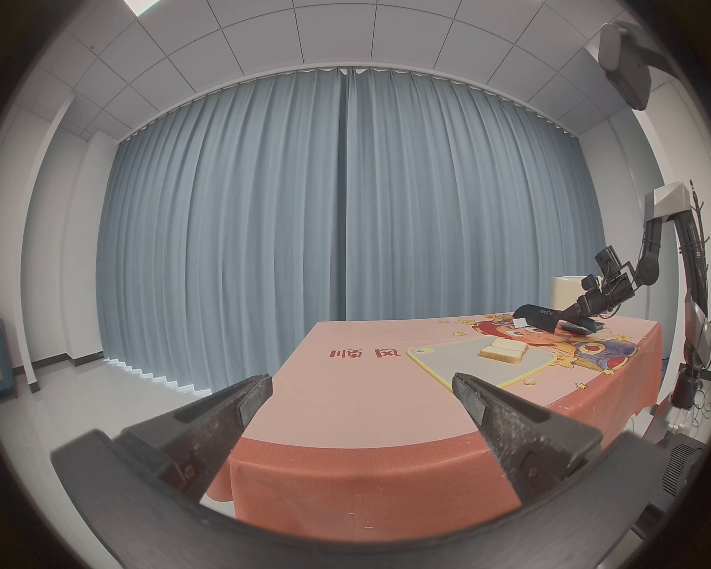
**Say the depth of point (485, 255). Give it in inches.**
Estimated at 47.5 inches.

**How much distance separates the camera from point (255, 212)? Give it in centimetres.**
119.3 centimetres.

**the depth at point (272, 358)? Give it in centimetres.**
Somewhere near 120.5 centimetres.

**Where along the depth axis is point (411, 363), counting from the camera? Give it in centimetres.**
Looks like 32.8 centimetres.

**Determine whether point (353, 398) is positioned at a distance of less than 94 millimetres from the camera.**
No.

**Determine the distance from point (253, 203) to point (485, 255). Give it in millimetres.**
Straight line: 1661 millimetres.

